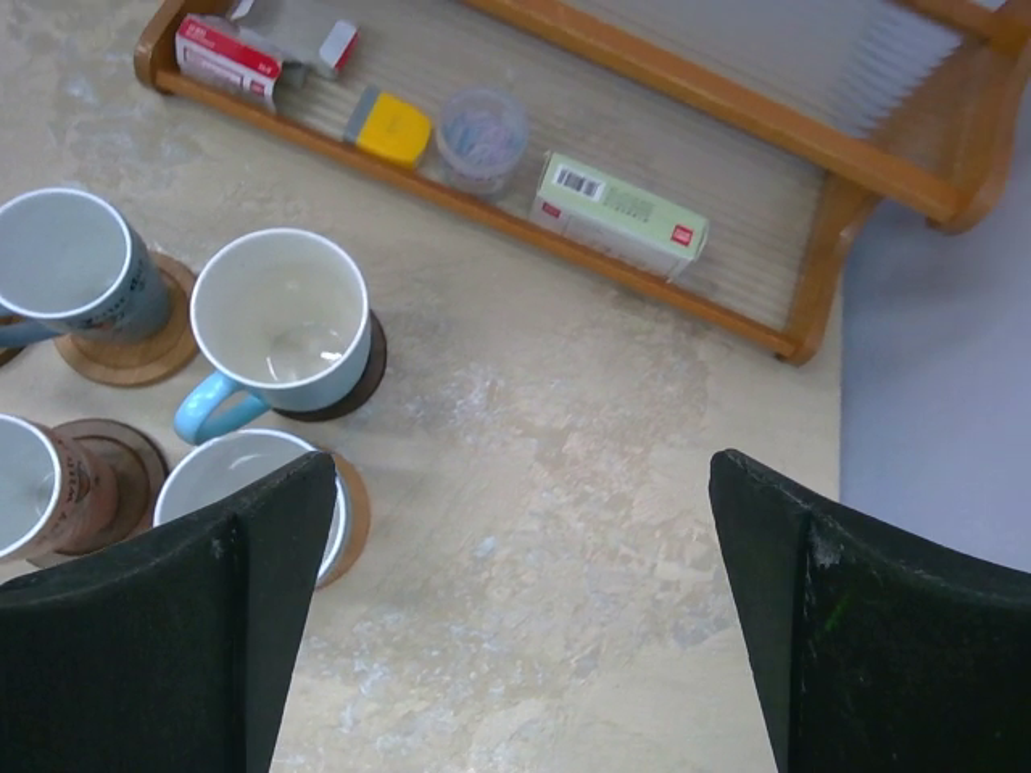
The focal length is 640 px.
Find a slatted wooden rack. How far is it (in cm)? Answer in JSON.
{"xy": [936, 153], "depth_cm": 35.9}
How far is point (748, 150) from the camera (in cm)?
50.6
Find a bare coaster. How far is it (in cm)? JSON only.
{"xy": [152, 361], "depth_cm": 38.7}
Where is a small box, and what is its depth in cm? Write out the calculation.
Position in the image: (585, 205)
Endpoints: (538, 185), (700, 253)
Size in the image = √((700 − 538)² + (253 − 185)²) = 176 px
Real size ≈ 11.3 cm
Depth = focal length × real size / size in the image = 640 × 11.3 / 176 = 41.1 cm
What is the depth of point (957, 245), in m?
0.44
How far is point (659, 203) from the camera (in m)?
0.41
